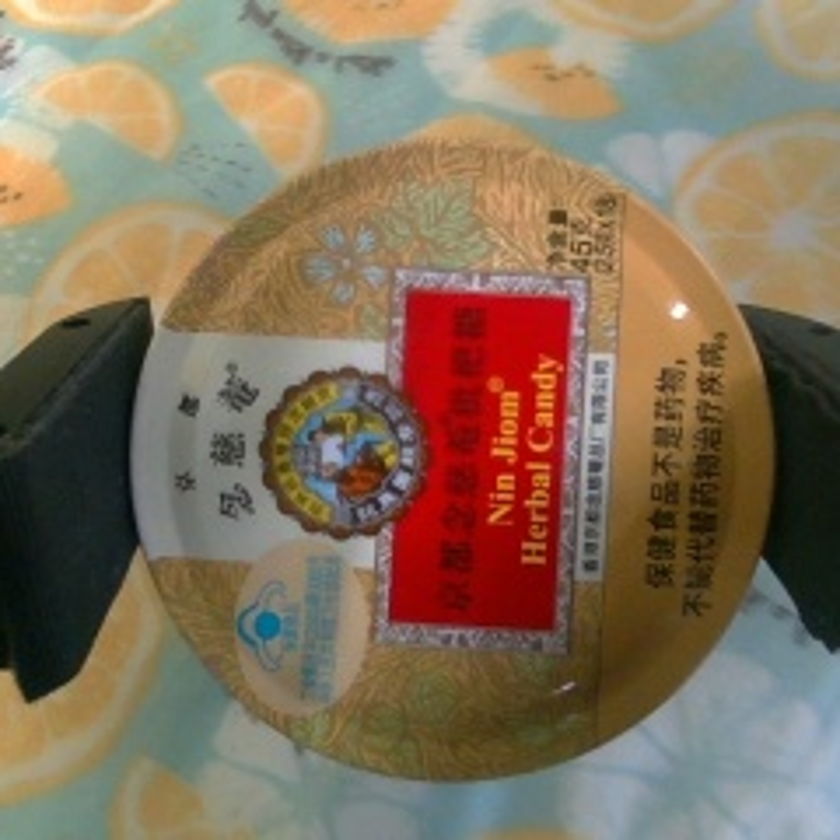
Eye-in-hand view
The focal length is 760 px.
the round gold tin measured width ... 0.062 m
the round gold tin camera distance ... 0.073 m
